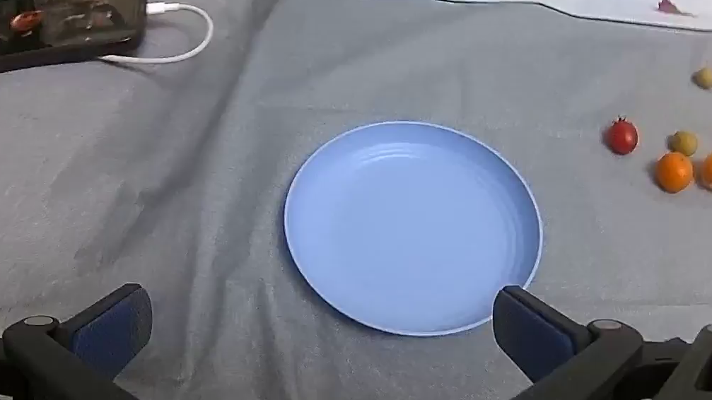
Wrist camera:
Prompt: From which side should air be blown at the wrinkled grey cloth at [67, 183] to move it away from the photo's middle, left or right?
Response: Right

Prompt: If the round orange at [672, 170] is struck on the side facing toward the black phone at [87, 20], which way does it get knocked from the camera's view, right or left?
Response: Right

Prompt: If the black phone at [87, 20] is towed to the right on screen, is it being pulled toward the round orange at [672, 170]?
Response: Yes

